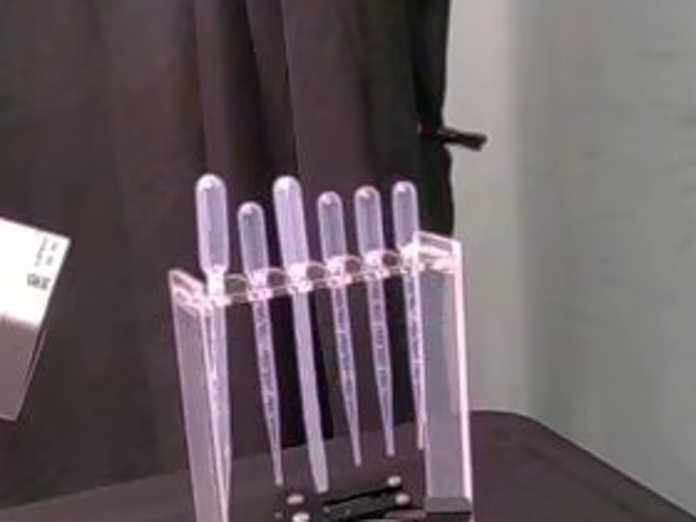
Q: What's the z-distance of the point at (476, 386) from the camera? Measure in feet.
A: About 4.8 ft from the camera.
Q: Please tell me the depth of the point at (65, 175) as seen from the camera. Measure in feet.
A: Approximately 3.8 ft.
Q: At what distance from the camera does the point at (483, 237) appear? Measure in feet.
A: Around 4.5 ft.
Q: The point at (65, 175) is how far from the point at (476, 386)? Measure in feet.
A: That's roughly 2.2 ft.
